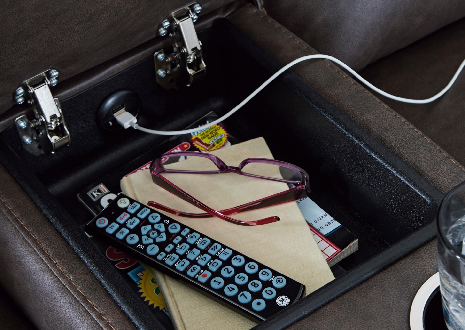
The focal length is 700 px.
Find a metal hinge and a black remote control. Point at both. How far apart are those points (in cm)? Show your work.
Metal hinge: at (43, 114), depth ≈ 60.0 cm
Black remote control: at (195, 259), depth ≈ 56.6 cm
Gap across the image ≈ 17.8 cm
Depth gap = 60.0 - 56.6 = 3.4 cm
Distance = √(gap across the image² + depth gap²) = √(17.8² + 3.4²) = 18.1 cm
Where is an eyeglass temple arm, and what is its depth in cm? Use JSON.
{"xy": [243, 207], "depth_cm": 61.4}
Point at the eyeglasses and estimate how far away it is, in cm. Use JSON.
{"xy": [221, 168], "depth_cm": 63.6}
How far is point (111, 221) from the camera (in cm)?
59.2
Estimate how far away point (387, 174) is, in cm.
56.6
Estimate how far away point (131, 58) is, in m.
0.659
